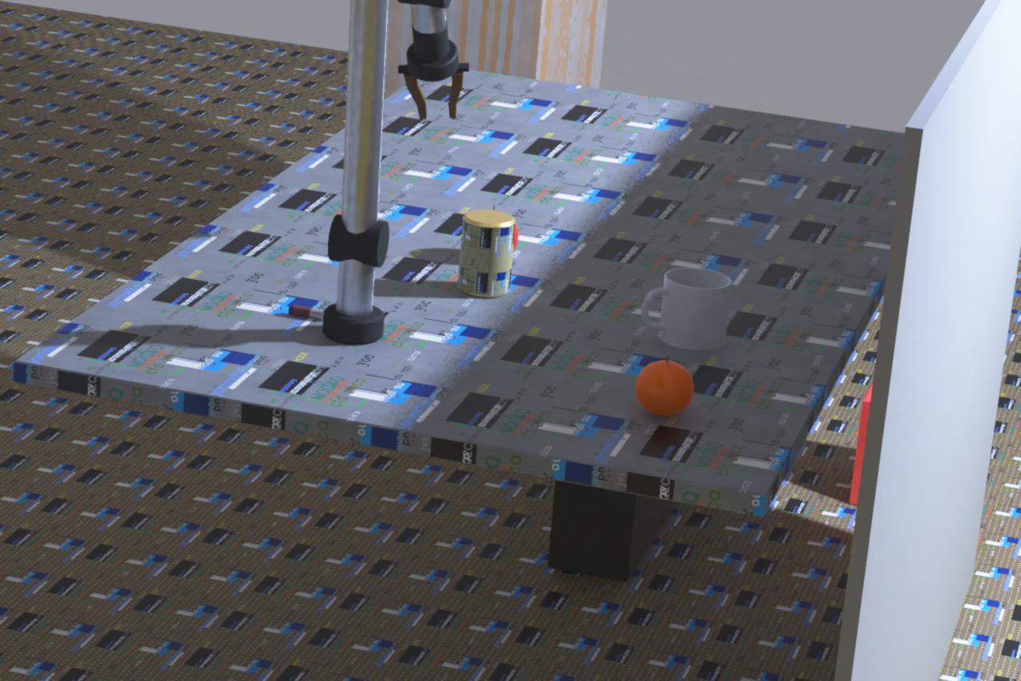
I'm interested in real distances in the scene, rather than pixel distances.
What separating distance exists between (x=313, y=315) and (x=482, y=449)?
0.473m

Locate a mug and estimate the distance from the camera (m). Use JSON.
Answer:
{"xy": [691, 309], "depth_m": 3.860}

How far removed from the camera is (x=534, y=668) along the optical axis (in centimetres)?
476.7

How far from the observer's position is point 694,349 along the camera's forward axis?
387.9 centimetres

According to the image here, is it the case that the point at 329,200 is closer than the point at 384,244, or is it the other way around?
the point at 384,244

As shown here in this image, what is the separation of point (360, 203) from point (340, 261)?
9.1 cm

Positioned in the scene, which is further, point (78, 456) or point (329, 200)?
point (78, 456)

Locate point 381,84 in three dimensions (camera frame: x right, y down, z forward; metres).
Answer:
(-0.166, -0.329, 3.683)

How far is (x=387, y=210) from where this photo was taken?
437.9 cm

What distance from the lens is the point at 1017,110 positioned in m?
4.496

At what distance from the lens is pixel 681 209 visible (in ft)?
14.793

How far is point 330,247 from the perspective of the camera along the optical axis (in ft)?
12.335

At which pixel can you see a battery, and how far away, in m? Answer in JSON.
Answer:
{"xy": [305, 312], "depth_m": 3.869}

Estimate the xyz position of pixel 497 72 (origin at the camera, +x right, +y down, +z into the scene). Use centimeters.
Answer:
(-2.7, -55.2, 588.3)

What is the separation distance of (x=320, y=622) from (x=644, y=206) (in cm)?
94.7

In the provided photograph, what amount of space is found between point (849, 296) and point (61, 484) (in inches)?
71.63

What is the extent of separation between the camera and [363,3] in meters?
3.627

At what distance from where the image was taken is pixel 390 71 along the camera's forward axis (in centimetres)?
594.7

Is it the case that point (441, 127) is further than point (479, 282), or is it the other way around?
point (441, 127)
